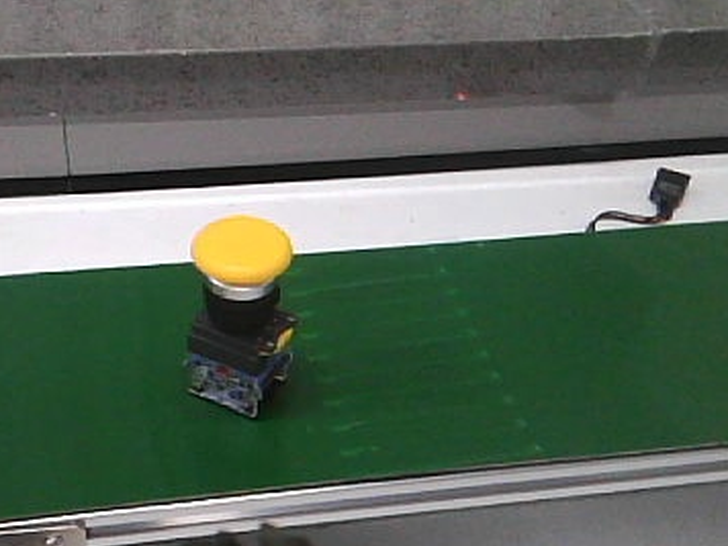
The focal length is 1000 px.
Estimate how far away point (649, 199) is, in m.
0.660
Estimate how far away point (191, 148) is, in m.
0.642
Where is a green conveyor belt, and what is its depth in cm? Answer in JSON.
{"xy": [7, 397], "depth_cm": 41.3}
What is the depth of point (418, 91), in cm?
63.5
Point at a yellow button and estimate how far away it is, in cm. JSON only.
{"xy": [244, 250], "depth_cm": 37.4}
